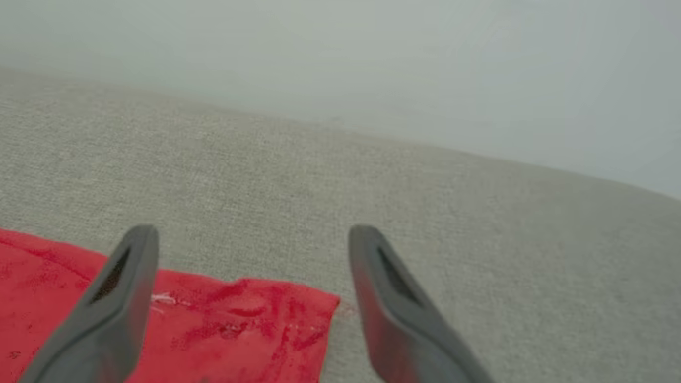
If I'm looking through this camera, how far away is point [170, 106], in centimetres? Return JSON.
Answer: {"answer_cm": 35.8}
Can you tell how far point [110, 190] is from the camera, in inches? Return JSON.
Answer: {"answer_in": 9.7}
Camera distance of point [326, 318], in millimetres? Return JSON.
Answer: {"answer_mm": 204}
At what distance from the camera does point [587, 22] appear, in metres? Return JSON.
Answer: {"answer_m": 0.496}
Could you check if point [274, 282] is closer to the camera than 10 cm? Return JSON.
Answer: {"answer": false}
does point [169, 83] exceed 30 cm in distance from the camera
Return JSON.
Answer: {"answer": true}
